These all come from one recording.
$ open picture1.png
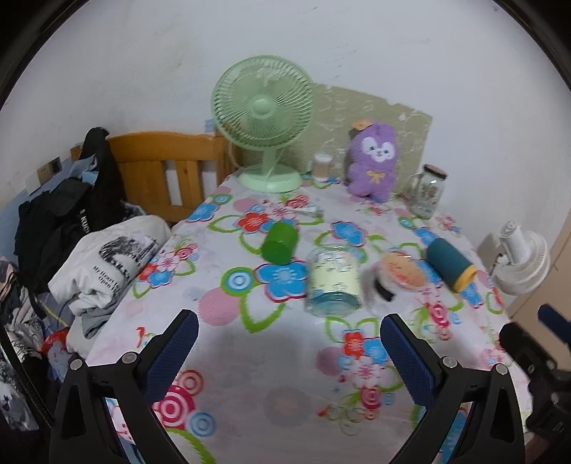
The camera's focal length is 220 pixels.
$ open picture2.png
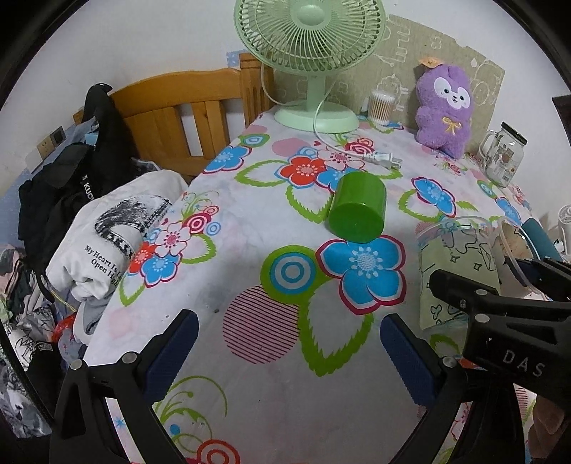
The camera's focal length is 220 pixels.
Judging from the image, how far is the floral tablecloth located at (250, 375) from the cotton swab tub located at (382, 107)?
Approx. 52.1 cm

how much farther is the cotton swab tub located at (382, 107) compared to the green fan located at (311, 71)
Approx. 12.0 cm

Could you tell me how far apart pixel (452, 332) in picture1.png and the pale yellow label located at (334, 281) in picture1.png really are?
Approx. 22.8 cm

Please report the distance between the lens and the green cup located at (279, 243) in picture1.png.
Approx. 31.5 cm

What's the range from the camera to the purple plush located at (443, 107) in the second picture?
Approx. 28.5 cm

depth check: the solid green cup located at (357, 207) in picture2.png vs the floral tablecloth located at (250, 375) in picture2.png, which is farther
The solid green cup

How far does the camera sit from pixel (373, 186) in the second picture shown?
Approx. 17.9 cm

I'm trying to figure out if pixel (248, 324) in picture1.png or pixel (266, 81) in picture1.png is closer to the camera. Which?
Pixel (248, 324) in picture1.png

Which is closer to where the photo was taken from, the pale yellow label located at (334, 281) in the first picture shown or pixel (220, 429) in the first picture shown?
Pixel (220, 429) in the first picture shown

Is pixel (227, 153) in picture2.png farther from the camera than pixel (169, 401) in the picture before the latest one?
Yes

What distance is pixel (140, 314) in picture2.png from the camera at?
Approx. 15.4 cm

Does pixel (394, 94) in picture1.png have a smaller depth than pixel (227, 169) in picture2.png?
No

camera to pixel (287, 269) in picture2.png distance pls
Approx. 18.5 cm

